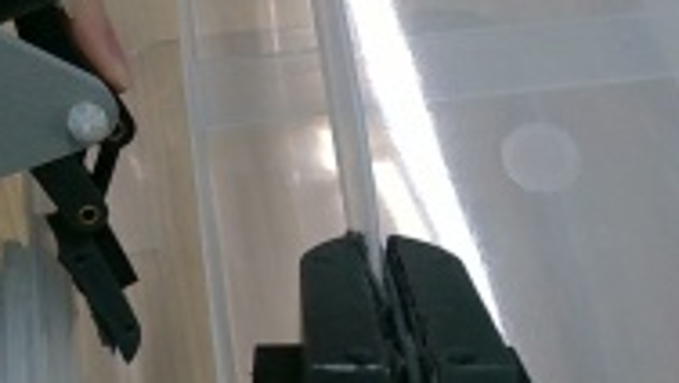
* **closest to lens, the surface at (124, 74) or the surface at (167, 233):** the surface at (124, 74)
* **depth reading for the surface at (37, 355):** 19 cm
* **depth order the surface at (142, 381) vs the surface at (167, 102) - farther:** the surface at (167, 102)
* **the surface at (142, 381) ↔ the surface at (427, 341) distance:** 21 cm
